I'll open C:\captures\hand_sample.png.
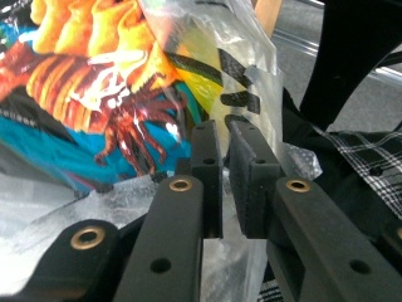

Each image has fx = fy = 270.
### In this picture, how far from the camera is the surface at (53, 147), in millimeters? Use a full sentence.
Relative to the camera, the surface at (53, 147) sits at a depth of 154 millimetres.

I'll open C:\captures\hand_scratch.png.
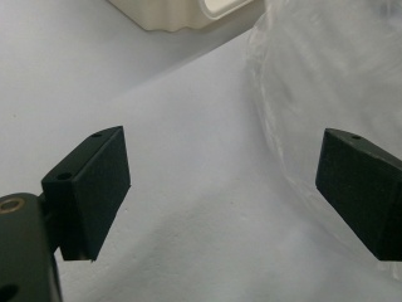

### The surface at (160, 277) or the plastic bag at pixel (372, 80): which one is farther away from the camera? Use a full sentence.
In terms of distance to the camera, between the surface at (160, 277) and the plastic bag at pixel (372, 80) the larger belongs to the plastic bag at pixel (372, 80).

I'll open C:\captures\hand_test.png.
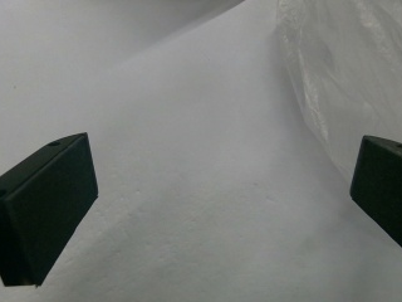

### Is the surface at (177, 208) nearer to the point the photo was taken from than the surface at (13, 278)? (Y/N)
N

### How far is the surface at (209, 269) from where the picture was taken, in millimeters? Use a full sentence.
In this image, the depth of the surface at (209, 269) is roughly 115 millimetres.

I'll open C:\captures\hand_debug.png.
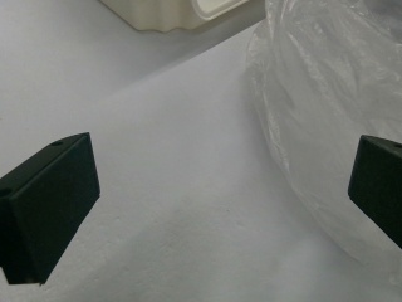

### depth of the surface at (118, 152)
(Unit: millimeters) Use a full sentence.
The surface at (118, 152) lies at roughly 161 millimetres from the camera.

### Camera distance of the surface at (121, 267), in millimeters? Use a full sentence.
Seen from the camera, the surface at (121, 267) lies at a depth of 127 millimetres.

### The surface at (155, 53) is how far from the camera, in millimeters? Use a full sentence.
The camera sees the surface at (155, 53) at a depth of 212 millimetres.

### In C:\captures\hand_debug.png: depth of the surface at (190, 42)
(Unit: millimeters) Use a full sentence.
Relative to the camera, the surface at (190, 42) sits at a depth of 221 millimetres.

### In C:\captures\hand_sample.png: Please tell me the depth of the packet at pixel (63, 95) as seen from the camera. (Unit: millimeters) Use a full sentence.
Judging by eye, the packet at pixel (63, 95) is 151 millimetres from the camera.

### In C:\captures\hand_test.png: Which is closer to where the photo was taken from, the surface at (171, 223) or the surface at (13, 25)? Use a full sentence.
When the surface at (171, 223) and the surface at (13, 25) are compared by distance to the camera, the closer is the surface at (171, 223).

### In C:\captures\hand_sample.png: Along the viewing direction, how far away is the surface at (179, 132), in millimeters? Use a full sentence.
Looking through the camera, the surface at (179, 132) is about 154 millimetres away.

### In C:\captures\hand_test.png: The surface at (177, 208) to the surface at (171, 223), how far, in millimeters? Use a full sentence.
A straight line from the surface at (177, 208) to the surface at (171, 223) would be 7 millimetres long.

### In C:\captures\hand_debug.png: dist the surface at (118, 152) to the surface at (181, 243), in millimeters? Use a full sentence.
As the crow flies, the surface at (118, 152) to the surface at (181, 243) is 65 millimetres.

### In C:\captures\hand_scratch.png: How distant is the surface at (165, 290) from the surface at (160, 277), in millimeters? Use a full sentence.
Taking depth into account, the surface at (160, 277) and the surface at (165, 290) are 6 millimetres apart.

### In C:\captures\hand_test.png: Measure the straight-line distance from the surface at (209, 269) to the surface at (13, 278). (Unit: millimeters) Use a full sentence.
In the real scene, the surface at (209, 269) and the surface at (13, 278) are separated by 74 millimetres, point to point.

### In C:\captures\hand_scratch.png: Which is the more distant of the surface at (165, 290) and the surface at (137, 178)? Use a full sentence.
From the camera's viewpoint, the farther of the surface at (165, 290) and the surface at (137, 178) is the surface at (137, 178).

